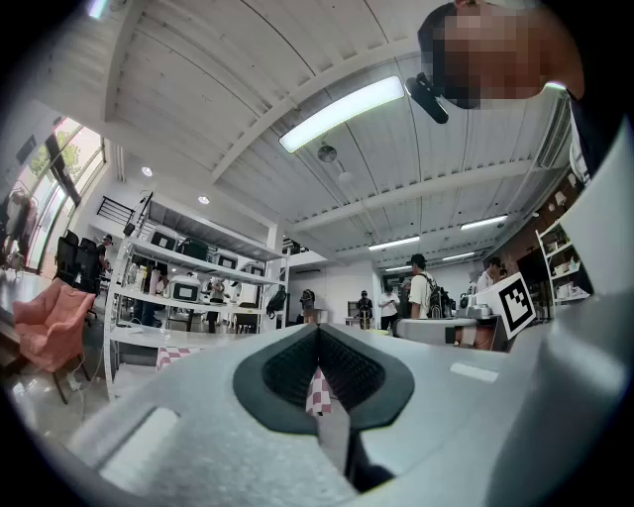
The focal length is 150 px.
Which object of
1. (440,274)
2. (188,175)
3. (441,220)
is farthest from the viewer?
(440,274)

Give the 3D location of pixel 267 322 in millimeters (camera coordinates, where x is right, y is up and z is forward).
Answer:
(-825, -1188, 2308)

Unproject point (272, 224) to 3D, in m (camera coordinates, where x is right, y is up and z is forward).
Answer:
(-0.913, 0.568, 2.990)

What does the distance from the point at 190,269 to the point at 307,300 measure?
4.068 metres

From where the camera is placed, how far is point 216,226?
150.1 centimetres

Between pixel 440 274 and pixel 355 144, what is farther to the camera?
pixel 440 274

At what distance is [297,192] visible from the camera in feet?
8.197

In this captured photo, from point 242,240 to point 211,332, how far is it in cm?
171.5

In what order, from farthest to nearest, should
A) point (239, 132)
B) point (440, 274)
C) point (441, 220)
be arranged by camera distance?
point (440, 274) > point (441, 220) > point (239, 132)

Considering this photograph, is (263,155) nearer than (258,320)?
Yes

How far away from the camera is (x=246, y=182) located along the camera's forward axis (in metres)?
2.241

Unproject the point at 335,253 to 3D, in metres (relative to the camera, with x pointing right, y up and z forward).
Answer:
(0.610, -0.043, 4.998)

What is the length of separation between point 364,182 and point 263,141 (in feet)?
5.276

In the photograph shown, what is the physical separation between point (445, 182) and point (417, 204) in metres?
0.776

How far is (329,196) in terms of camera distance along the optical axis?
2572 mm

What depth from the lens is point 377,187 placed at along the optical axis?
2309mm

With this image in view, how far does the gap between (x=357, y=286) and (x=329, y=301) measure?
1.267 m

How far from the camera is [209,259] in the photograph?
1591 mm

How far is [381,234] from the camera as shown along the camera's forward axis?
3767 millimetres

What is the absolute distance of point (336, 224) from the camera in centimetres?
344.5

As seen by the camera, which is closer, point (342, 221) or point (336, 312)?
point (342, 221)

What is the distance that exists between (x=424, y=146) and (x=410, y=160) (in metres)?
0.293

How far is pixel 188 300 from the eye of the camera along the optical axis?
45.80 inches
